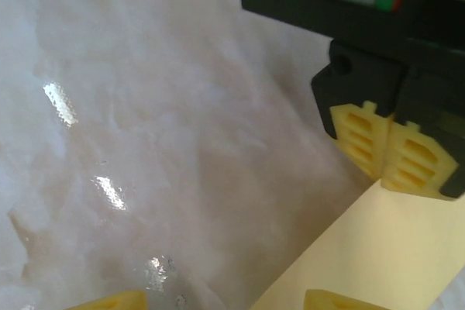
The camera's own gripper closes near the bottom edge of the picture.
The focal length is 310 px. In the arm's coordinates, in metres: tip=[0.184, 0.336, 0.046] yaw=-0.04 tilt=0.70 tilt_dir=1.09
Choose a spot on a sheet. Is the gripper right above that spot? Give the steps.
Sheet: pixel (387, 248)
Spot straight below the gripper: (194, 287)
Gap right in the picture ≈ 0.102 m
Gap up in the picture ≈ 0.015 m
Picture right, in the arm's axes = (cos(yaw), sin(yaw)) = (cos(-0.04), sin(-0.04)) = (0.999, -0.040)
Picture up, in the arm's axes = (-sin(yaw), cos(yaw)) = (0.040, 0.999)
Move = gap right × picture right + gap up × picture up = 0.102 × (0.999, -0.040) + 0.015 × (0.040, 0.999) = (0.102, 0.011) m
Target = tip + move = (0.184, 0.336) + (0.102, 0.011) = (0.286, 0.347) m
Distance to move = √(0.102² + 0.011²) = 0.103 m
Lined up (within 0.02 m)? 0.103 ≥ 0.02, so no
